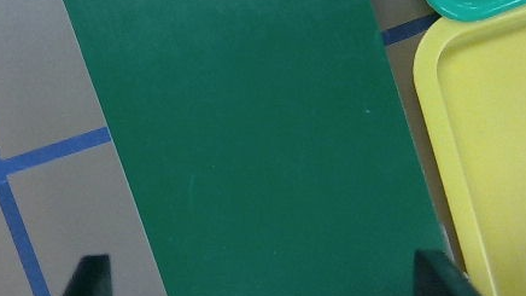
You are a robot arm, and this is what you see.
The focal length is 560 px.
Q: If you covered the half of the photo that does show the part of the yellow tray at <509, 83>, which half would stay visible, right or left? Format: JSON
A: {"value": "left"}
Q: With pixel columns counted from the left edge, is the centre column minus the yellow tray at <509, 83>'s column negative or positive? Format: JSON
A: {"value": "negative"}
